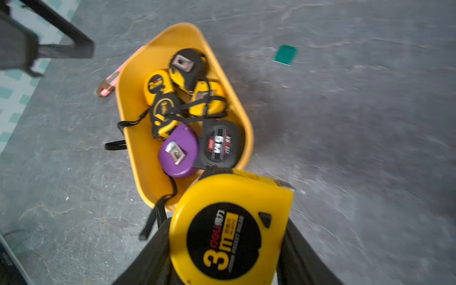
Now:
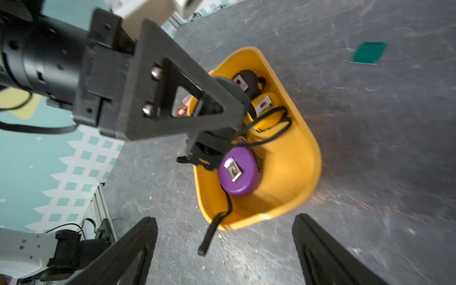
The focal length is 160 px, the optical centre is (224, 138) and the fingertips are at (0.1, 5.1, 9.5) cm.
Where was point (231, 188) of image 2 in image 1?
[174, 171]
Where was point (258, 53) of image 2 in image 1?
[198, 33]
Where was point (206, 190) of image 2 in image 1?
[146, 175]
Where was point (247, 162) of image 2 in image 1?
[190, 144]
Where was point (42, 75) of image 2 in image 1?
out of view
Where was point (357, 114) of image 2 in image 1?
[275, 106]
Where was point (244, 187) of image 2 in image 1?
[187, 168]
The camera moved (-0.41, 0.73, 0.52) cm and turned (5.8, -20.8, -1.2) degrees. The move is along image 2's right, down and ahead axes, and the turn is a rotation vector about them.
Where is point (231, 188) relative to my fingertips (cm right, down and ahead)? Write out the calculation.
Match in image 1: (174, 171)
Lens distortion: small
Without the rotation = (174, 171) rotated by (-5.8, 20.8, 1.2) degrees = (232, 186)
Disparity in y = 186 - 188 = -2 px, too small to triangulate
Depth by eye ≈ 23.8 cm
Right of the camera ≈ 1.0 cm
Down from the camera ≈ 7.0 cm
Offset = (right, down, depth) - fingertips = (1.0, 7.0, 23.8) - (0.1, 5.1, 9.5) = (0.9, 1.9, 14.3) cm
Between the fingers? no
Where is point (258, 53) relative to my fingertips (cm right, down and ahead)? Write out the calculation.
Match in image 1: (198, 33)
Lens distortion: small
Without the rotation = (198, 33) rotated by (-5.8, 20.8, 1.2) degrees = (259, 54)
Disparity in x = 259 - 258 = 1 px, too small to triangulate
Depth by eye ≈ 24.3 cm
Right of the camera ≈ 5.2 cm
Down from the camera ≈ -12.0 cm
Offset = (right, down, depth) - fingertips = (5.2, -12.0, 24.3) - (0.1, 5.1, 9.5) = (5.1, -17.1, 14.8) cm
Between the fingers? no
